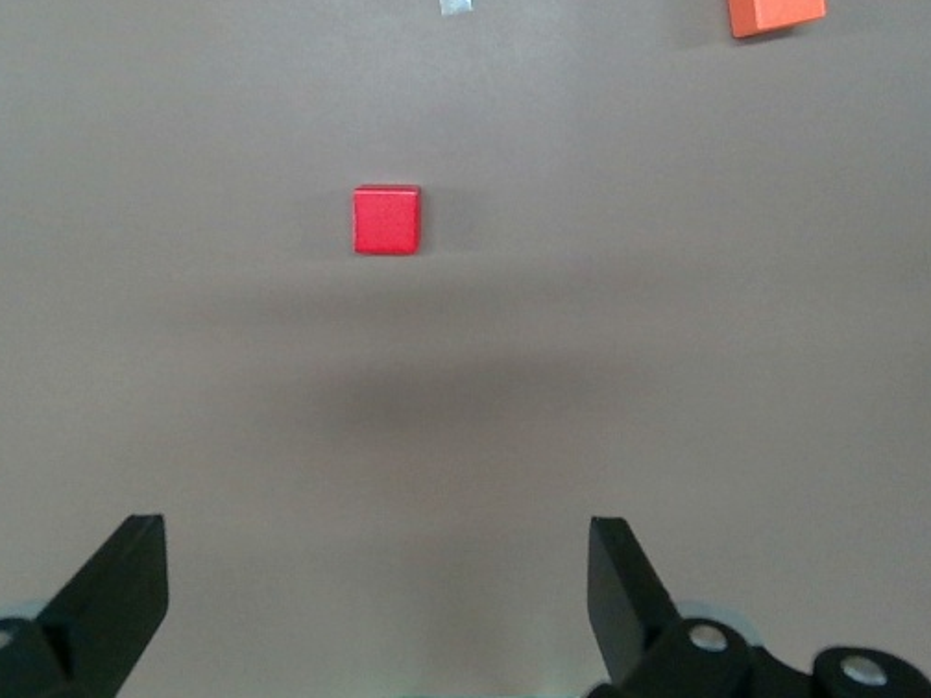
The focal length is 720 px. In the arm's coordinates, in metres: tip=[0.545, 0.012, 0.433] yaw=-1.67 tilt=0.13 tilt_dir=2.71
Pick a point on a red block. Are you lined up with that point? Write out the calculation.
Red block: at (385, 207)
Going straight down, the gripper lands at: (434, 226)
Gap right in the picture ≈ -0.036 m
Gap up in the picture ≈ 0.024 m
Picture right, in the arm's axes = (cos(yaw), sin(yaw)) = (cos(-1.67), sin(-1.67)) = (-0.099, -0.995)
Picture up, in the arm's axes = (-sin(yaw), cos(yaw)) = (0.995, -0.099)
Move = gap right * picture right + gap up * picture up = -0.036 * (-0.099, -0.995) + 0.024 * (0.995, -0.099) = (0.027, 0.033) m
New position = tip + move = (0.545, 0.012) + (0.027, 0.033) = (0.572, 0.045) m
Length of the move = sqrt(0.027^2 + 0.033^2) = 0.043 m
Lined up (within 0.02 m)? 0.043 >= 0.02, so no
